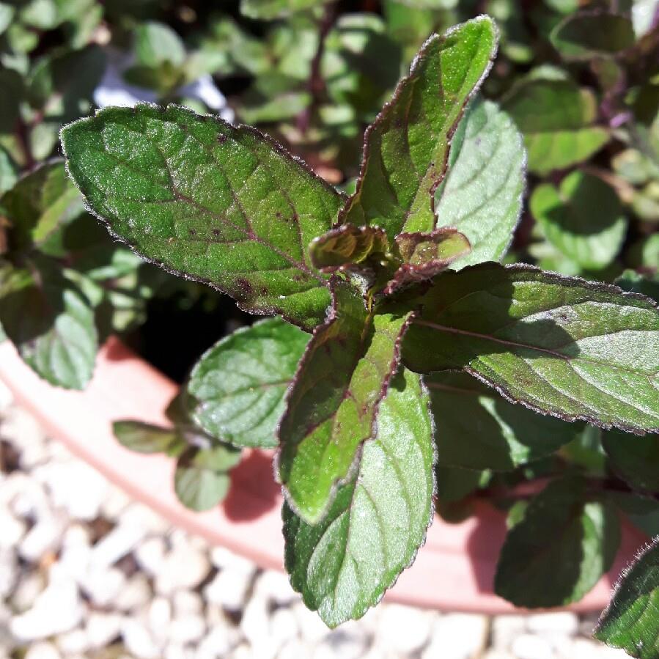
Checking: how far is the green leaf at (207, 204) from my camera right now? 0.150 m
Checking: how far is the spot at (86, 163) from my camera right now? 0.147 m
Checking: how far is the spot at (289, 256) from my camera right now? 0.155 m
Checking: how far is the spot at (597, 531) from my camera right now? 0.205 m
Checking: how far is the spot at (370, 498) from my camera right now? 0.158 m
